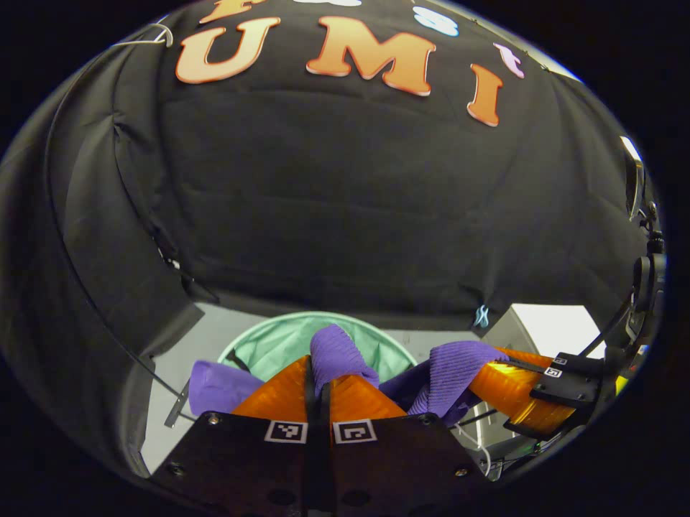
Q: From the camera's point of view, is point (256,223) or point (397,346) farther away?
A: point (397,346)
B: point (256,223)
A: B: point (256,223)
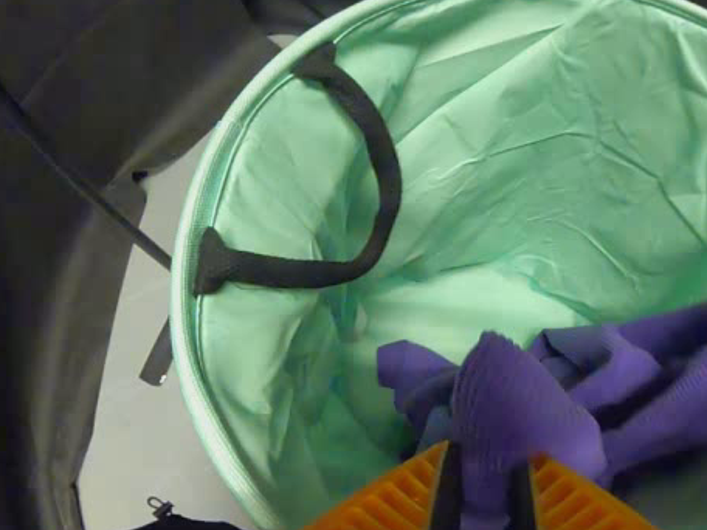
Q: From the camera's point of view, is point (582,527) or point (100,137) farther away?
A: point (100,137)
B: point (582,527)
A: A: point (100,137)
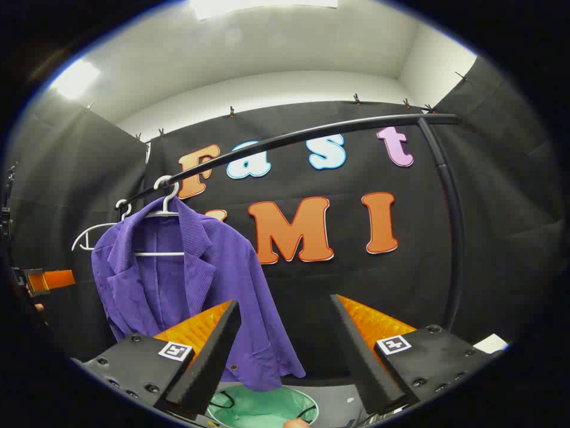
Q: From the camera's point of view, is point (409,146) or point (167,307) farther away?
A: point (409,146)
B: point (167,307)
A: A: point (409,146)
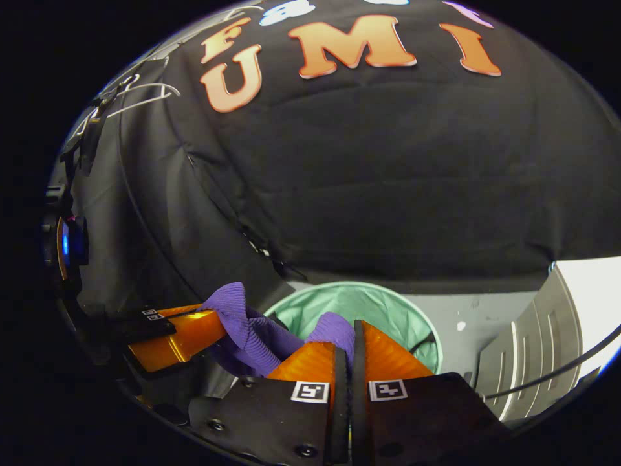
Q: From the camera's point of view, is the grey floor located at (467,310) or point (272,101) farther away?
A: the grey floor located at (467,310)
B: point (272,101)
A: A: the grey floor located at (467,310)
